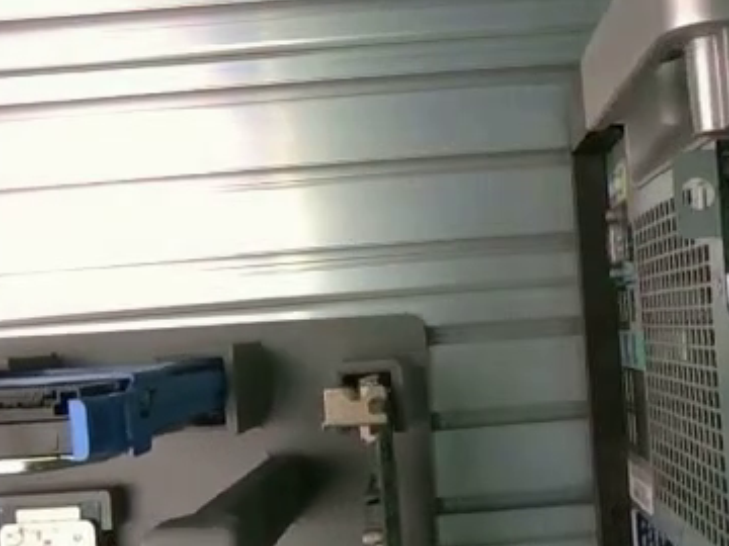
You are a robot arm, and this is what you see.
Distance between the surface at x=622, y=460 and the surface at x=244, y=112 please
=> Approx. 0.23 meters
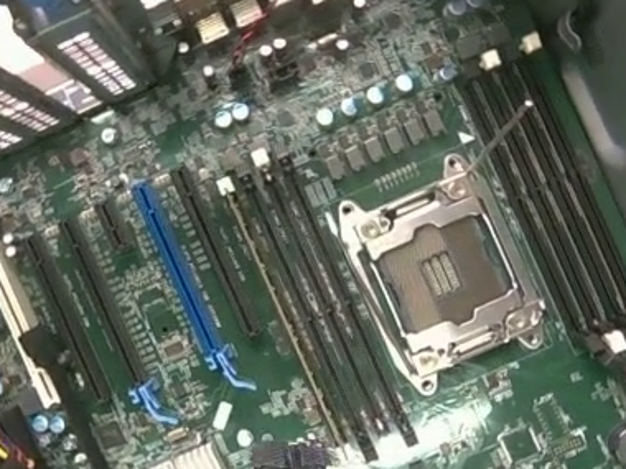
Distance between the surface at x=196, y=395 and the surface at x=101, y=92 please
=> Approx. 0.15 meters
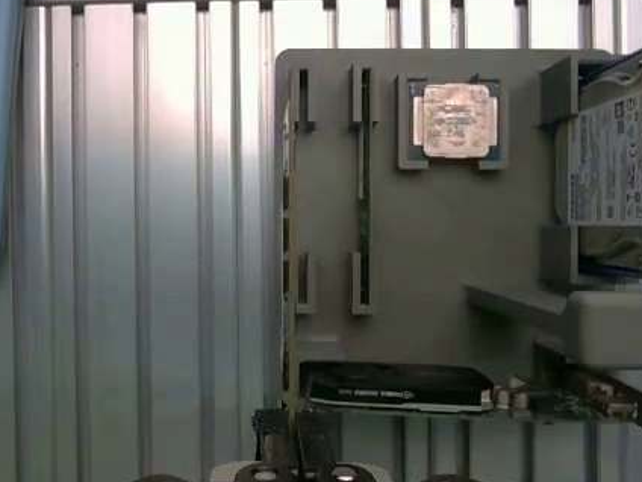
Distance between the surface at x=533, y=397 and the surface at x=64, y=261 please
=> Approx. 0.28 meters
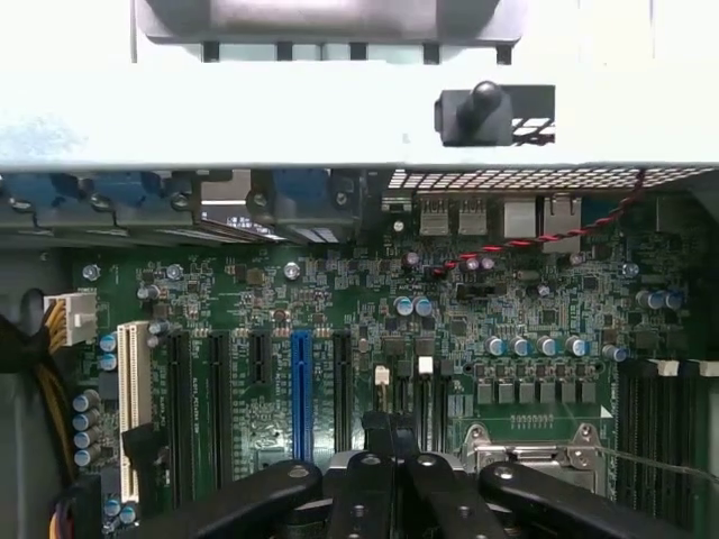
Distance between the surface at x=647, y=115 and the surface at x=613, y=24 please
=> Approx. 0.22 meters
